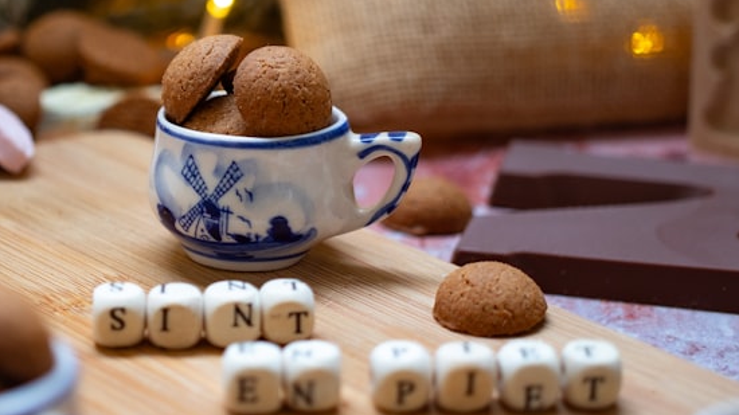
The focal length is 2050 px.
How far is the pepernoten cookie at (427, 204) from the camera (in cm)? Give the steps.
Edges: (383, 219), (470, 219)
Actual span: about 2.0 cm
Apparent span = 470 - 383 = 87 px
Depth = focal length * actual span / apparent span = 2050 * 2.0 / 87 = 47.1 cm
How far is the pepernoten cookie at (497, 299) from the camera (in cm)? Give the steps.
Edges: (433, 303), (547, 303)
Actual span: about 2.1 cm
Apparent span = 547 - 433 = 114 px
Depth = focal length * actual span / apparent span = 2050 * 2.1 / 114 = 37.8 cm
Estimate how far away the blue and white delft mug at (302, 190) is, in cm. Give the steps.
Edges: (150, 190), (410, 187)
Actual span: about 5.1 cm
Apparent span = sqrt((410 - 150)^2 + (190 - 187)^2) = 260 px
Depth = focal length * actual span / apparent span = 2050 * 5.1 / 260 = 40.2 cm
